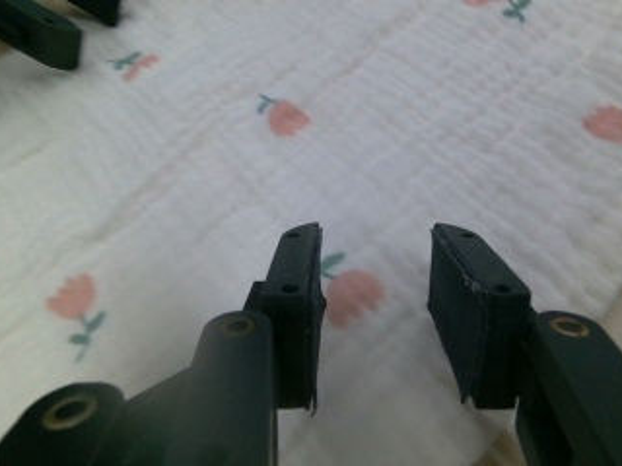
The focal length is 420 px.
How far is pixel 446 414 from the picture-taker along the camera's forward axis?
4.04 inches

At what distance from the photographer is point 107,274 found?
144 millimetres

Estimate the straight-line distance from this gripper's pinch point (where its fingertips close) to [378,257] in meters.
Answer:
0.015

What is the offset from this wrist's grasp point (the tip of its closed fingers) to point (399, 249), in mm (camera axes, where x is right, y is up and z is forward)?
(10, 1, 15)

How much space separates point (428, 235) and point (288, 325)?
0.222 feet

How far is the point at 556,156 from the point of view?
12.8 centimetres

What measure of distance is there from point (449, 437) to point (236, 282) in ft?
0.240

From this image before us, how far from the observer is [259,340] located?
66 millimetres

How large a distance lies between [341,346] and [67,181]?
0.417 feet

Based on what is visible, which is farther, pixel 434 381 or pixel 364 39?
pixel 364 39

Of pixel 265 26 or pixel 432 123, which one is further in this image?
pixel 265 26

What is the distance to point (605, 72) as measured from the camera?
137mm

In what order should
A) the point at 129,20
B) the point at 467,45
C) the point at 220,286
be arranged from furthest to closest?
the point at 129,20, the point at 467,45, the point at 220,286

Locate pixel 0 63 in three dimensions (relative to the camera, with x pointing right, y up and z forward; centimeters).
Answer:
(-15.3, 8.5, 21.9)

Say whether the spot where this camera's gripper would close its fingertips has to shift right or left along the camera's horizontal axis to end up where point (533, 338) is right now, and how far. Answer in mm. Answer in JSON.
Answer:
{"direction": "right", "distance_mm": 19}

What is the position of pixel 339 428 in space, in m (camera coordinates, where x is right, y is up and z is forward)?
(0.007, -0.050, 0.107)

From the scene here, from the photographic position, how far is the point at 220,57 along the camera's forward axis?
7.45 inches

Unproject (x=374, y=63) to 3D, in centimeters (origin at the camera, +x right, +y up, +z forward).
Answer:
(2.5, 6.7, 16.5)

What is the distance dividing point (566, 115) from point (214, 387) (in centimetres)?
13.8

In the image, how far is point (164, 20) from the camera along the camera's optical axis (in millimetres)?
213

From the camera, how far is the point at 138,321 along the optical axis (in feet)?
0.436

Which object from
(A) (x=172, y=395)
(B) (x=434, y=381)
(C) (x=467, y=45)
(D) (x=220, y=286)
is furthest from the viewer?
(C) (x=467, y=45)

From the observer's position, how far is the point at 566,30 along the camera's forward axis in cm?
15.0

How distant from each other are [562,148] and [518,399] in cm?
9.2

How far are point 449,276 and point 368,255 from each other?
46mm

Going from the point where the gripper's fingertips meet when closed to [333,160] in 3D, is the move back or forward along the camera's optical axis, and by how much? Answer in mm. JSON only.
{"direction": "forward", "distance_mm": 36}

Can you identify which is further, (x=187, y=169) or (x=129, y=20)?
(x=129, y=20)
